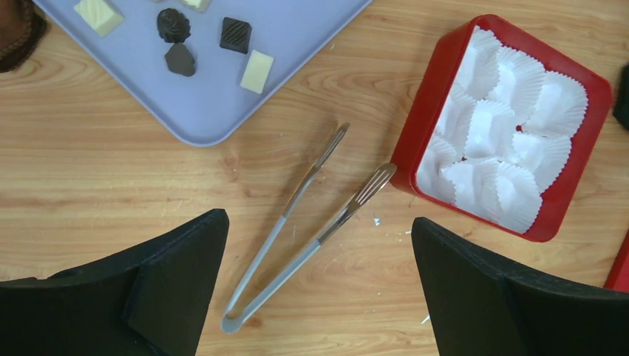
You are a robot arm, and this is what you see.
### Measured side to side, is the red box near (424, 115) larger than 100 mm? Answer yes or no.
yes

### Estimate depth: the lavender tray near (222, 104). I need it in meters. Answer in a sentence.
Measured from the camera, the lavender tray near (222, 104) is 0.312 m away.

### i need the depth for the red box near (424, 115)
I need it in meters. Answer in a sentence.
The distance from the camera to the red box near (424, 115) is 0.317 m.

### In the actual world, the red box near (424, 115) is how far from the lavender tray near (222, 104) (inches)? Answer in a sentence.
Measured in 3D, the distance from the red box near (424, 115) to the lavender tray near (222, 104) is 7.8 in.

